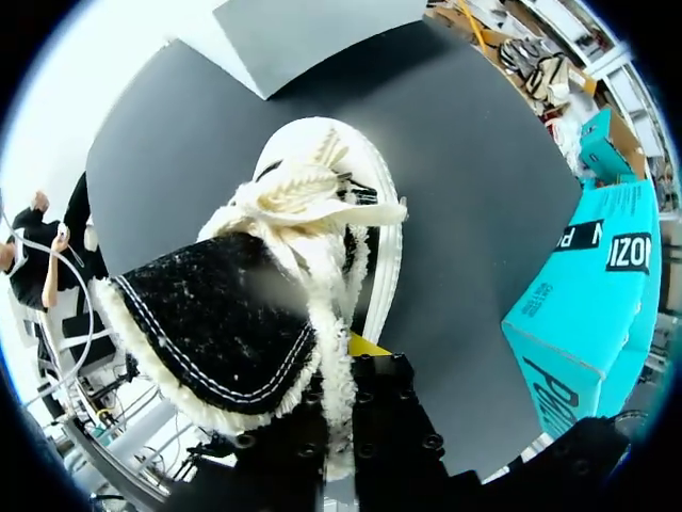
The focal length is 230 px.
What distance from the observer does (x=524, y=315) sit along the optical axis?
6.91 inches

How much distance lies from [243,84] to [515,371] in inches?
20.40

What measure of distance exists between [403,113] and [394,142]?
0.040 m

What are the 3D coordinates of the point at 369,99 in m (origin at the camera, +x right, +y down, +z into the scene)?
(0.029, -0.166, 0.202)

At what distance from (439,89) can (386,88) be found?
0.068 m

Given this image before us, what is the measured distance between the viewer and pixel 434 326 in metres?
0.208

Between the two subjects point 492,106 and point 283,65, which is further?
point 492,106

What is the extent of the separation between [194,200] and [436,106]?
295 mm

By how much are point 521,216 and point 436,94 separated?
0.572ft

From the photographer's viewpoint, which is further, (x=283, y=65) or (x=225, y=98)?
(x=225, y=98)

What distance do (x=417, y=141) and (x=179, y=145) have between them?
289 millimetres

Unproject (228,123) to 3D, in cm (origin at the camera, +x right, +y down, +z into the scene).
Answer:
(-13.3, -15.3, 20.8)

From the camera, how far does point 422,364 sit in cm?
20.9

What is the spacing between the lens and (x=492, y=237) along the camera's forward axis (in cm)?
20.3

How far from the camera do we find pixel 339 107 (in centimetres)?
20.3

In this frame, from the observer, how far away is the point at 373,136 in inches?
8.01

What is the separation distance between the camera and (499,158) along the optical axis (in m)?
0.199

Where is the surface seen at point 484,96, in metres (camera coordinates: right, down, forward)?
(0.185, -0.205, 0.195)

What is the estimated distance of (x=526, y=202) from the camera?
7.82 inches

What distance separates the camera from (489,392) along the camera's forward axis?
20.7 centimetres
